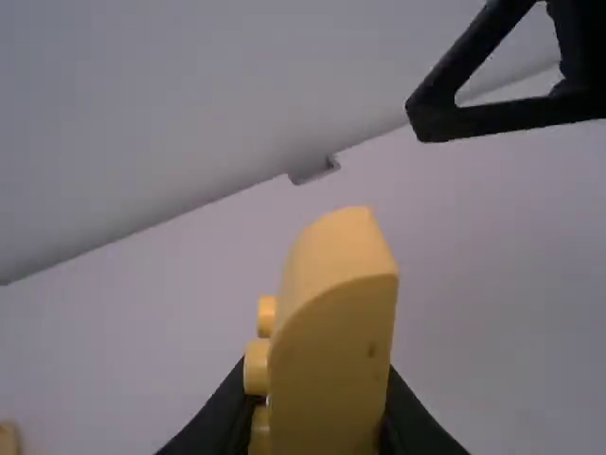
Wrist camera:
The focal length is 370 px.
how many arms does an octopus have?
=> An octopus has eight arms.
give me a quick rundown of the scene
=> A yellow studded toy block with a rounded end is at the bottom centre, with dark gripper parts on either side of it. Behind it are plain pale grey surfaces that meet along a diagonal line. A black angular frame pokes in at one upper corner, and a bit of something beige shows at the lower left edge.
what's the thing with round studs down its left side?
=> It's a yellow toy building block with a curved top.
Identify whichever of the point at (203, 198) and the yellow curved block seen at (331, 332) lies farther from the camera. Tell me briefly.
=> My answer is the point at (203, 198).
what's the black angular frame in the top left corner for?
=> Can't tell, but it's in the top right.
